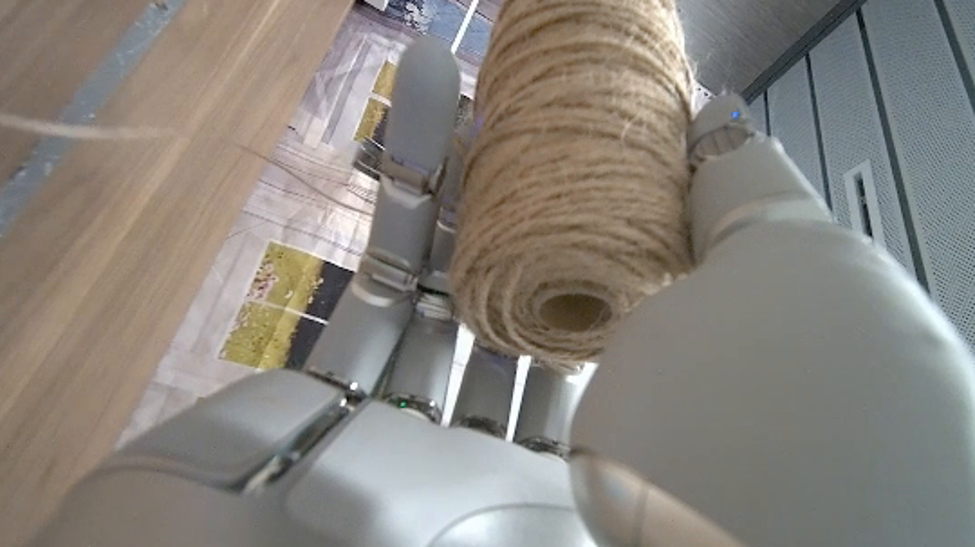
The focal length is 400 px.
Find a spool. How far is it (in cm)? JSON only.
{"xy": [580, 157], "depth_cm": 8.2}
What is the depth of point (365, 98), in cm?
63.3
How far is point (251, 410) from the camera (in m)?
0.067
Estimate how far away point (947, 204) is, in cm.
115.3
